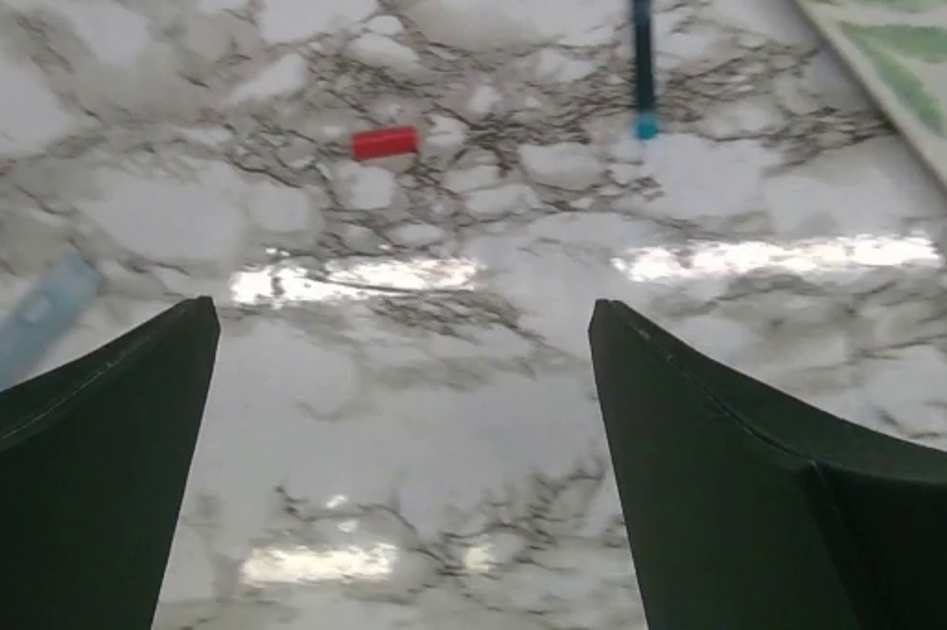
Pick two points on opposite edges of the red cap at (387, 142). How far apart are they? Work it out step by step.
Real size ≈ 3.0 cm
Edges: (353, 147), (417, 138)
Size in the image = √((417 - 353)² + (147 - 138)²) = 65 px
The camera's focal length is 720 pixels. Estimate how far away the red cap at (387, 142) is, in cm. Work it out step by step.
Depth = focal length · real size / size in the image = 720 · 3.0 / 65 = 33.2 cm
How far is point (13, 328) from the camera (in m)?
0.329
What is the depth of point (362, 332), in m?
0.337
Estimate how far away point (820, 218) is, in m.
0.335
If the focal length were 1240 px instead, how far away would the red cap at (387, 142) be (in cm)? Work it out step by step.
Depth = focal length · real size / size in the image = 1240 · 3.0 / 65 = 57.2 cm
